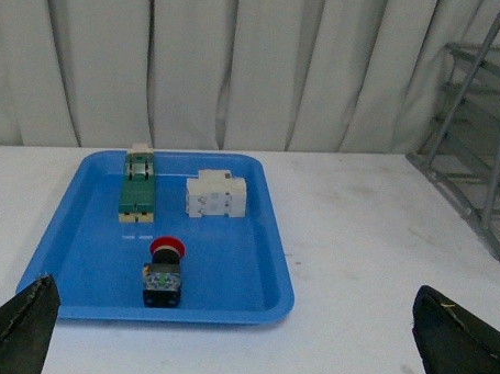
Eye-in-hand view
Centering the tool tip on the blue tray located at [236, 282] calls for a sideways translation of 4.3 cm right.
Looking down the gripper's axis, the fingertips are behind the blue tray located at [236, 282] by 28.2 cm.
